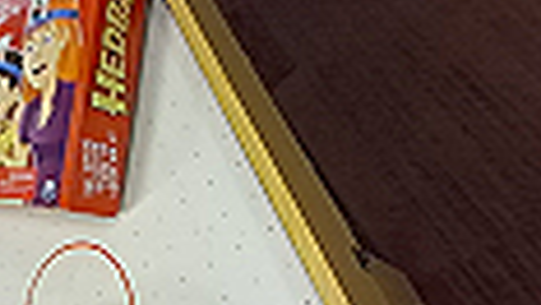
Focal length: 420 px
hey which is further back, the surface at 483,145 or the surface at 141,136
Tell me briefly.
It's the surface at 483,145.
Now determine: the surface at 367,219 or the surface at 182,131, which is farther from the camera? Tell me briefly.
The farther one is the surface at 367,219.
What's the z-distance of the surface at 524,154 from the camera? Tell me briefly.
Around 88 centimetres.
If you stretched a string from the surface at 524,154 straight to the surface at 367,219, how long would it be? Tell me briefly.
Approximately 34 centimetres.
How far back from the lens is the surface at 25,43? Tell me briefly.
About 34 centimetres from the camera.
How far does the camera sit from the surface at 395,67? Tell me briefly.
103 centimetres from the camera.
